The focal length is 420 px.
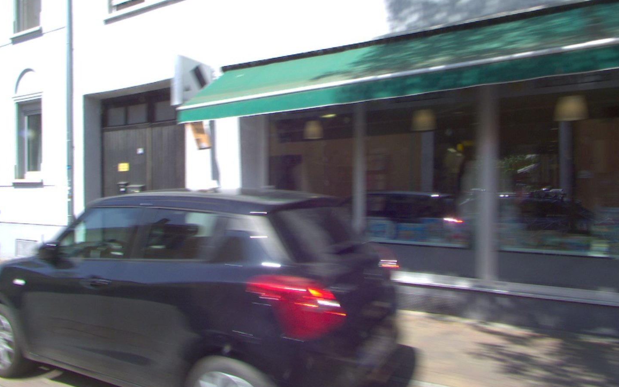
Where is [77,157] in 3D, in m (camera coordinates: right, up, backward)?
(-4.74, 0.71, -8.45)

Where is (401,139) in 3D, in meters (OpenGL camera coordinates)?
(2.09, 1.20, -9.83)

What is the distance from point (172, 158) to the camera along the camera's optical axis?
7.79m

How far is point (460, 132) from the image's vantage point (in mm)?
11540

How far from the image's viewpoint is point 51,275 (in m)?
3.27

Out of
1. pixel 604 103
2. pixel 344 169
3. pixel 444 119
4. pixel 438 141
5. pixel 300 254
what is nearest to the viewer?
pixel 300 254

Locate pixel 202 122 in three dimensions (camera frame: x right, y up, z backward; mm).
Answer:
(-1330, 848, -5198)

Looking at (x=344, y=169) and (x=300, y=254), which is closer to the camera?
(x=300, y=254)

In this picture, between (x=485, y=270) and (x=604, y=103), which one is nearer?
(x=485, y=270)

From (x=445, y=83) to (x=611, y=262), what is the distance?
2.48m

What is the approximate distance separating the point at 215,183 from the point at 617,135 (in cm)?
727

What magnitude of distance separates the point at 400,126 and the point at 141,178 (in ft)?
18.9

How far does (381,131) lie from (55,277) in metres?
8.06

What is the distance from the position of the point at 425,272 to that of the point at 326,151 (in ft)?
19.1

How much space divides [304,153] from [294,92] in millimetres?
4818

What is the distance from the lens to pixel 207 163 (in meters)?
6.78

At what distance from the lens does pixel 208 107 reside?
5249 millimetres

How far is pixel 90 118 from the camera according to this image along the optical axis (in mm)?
8432

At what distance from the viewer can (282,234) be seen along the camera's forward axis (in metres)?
2.52

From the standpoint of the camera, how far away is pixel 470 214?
540 cm

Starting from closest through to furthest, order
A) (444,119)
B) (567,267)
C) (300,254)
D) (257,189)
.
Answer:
1. (300,254)
2. (567,267)
3. (257,189)
4. (444,119)

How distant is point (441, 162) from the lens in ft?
33.6

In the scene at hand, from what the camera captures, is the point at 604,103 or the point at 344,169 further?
the point at 344,169
